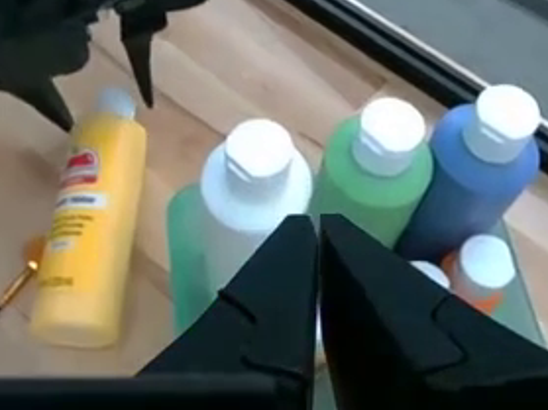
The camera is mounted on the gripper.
How wide do my fingers need to spread to hold the cap located at (499,132)?
1.0 inches.

What's the actual width across the yellow bottle?
1.8 inches.

How far does the camera sit from the cap located at (499,132)?
10.5 inches.

